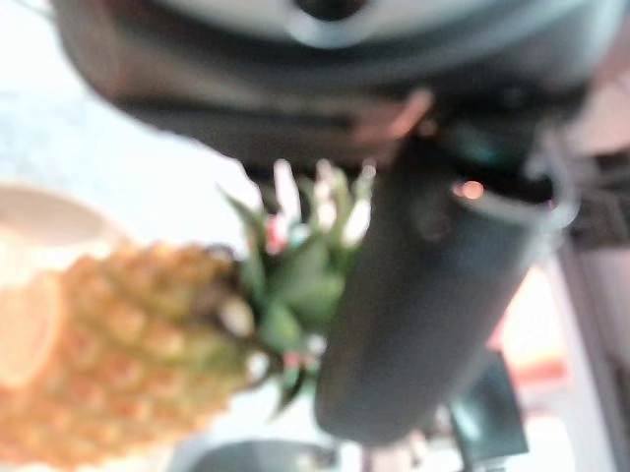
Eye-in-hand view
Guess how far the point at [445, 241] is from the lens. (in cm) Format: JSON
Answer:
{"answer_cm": 5.0}
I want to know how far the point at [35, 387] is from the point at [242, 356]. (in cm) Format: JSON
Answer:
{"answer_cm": 6.4}
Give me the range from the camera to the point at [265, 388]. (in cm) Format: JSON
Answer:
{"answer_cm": 10.7}
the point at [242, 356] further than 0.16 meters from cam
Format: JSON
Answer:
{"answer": false}
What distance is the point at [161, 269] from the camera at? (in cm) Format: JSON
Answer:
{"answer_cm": 10.2}
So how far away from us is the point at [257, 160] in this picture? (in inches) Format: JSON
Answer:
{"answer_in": 2.9}
